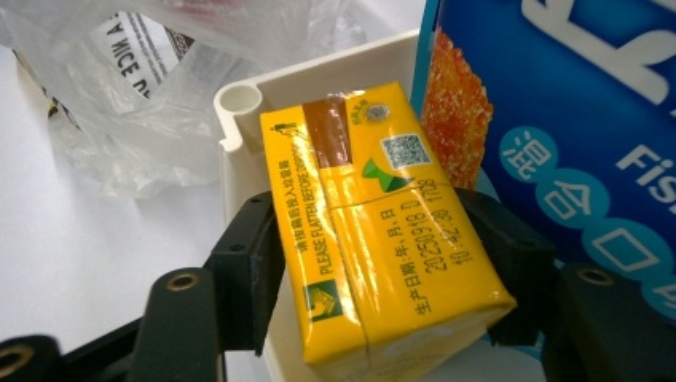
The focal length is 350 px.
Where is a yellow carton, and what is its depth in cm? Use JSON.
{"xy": [400, 293], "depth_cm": 6.6}
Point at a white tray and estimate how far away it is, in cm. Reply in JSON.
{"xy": [378, 62], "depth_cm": 16.1}
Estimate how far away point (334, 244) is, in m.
0.07
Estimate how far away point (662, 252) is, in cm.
7.1
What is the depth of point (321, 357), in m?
0.06
